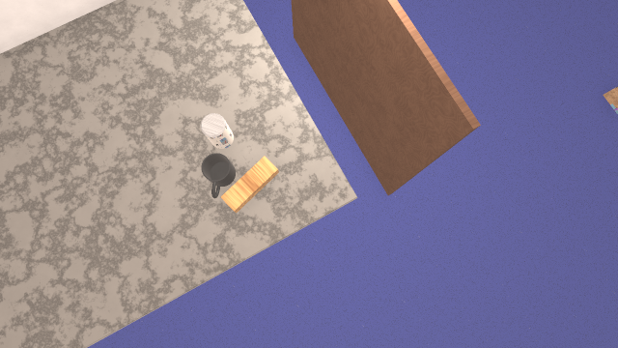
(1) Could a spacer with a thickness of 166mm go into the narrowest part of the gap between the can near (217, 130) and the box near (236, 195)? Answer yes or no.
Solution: No.
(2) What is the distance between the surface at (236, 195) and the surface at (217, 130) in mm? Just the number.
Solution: 181
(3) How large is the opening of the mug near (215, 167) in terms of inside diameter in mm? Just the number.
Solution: 70
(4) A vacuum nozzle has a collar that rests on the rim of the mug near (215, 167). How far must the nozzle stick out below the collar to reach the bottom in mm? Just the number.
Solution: 81
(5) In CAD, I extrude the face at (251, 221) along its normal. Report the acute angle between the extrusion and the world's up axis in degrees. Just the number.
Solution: 0
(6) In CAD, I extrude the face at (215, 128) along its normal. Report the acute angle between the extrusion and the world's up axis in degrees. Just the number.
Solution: 1
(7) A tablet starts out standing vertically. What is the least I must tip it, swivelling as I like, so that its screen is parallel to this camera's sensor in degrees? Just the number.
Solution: 78
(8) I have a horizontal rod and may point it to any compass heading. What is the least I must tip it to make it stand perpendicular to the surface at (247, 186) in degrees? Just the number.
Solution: 90
